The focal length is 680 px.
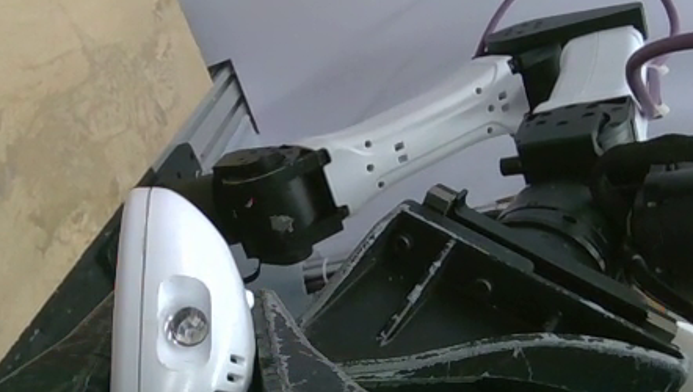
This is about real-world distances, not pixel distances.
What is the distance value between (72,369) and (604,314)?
0.174 m

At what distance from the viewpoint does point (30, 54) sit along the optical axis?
438mm

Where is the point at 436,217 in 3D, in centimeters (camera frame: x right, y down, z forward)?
(2.9, 0.7, 23.7)

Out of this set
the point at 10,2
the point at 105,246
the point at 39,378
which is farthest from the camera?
the point at 105,246

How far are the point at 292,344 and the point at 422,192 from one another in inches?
29.45

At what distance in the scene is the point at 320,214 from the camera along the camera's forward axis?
1.677 ft

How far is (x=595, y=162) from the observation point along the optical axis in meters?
0.333

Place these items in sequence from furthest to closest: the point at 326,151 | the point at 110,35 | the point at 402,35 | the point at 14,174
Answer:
1. the point at 402,35
2. the point at 110,35
3. the point at 326,151
4. the point at 14,174

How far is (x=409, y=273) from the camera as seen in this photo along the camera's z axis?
9.20 inches

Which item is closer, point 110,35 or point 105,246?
point 105,246

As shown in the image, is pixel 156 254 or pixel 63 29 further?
pixel 63 29

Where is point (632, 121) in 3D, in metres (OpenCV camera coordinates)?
(0.148, -0.039, 0.381)

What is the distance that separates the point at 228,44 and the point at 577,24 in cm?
40.2

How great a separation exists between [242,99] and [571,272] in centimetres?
63.6

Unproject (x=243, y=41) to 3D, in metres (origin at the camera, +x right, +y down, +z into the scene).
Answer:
(-0.124, -0.183, 0.790)

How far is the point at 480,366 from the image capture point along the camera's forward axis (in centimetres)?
20.9

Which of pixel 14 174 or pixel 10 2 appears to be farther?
pixel 10 2

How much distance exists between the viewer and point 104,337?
0.336 ft

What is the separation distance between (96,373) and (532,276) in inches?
6.42

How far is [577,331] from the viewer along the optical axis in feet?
0.731

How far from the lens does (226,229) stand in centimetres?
50.9

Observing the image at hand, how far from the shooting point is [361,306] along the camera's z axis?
21.9 cm

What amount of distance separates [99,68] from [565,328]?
0.425 m
